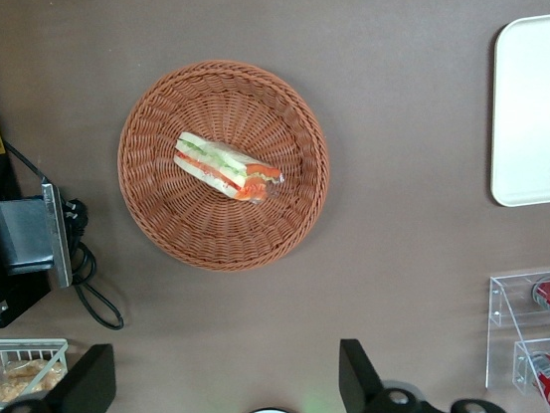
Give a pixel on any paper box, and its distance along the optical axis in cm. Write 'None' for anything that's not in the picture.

None

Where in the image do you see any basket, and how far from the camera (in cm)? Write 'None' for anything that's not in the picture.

(160, 222), 57.6 cm

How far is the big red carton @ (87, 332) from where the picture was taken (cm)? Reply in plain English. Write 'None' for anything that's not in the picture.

None

